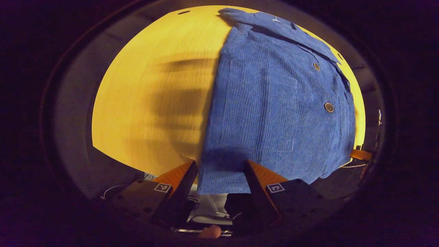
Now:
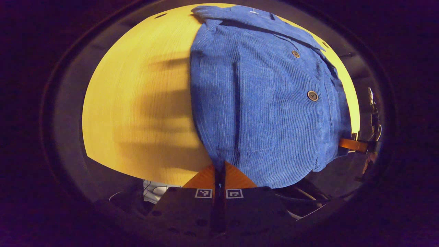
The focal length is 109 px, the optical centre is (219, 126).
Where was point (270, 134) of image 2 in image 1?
[290, 138]
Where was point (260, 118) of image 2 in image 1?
[285, 123]
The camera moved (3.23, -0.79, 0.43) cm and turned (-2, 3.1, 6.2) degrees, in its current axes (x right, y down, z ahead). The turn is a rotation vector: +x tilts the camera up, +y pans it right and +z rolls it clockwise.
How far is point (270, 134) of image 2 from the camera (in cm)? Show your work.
Match in image 1: (290, 138)
Lens distortion: too large to triangulate
Depth: about 13.8 cm
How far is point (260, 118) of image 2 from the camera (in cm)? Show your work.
Match in image 1: (285, 123)
Lens distortion: too large to triangulate
Depth: about 13.5 cm
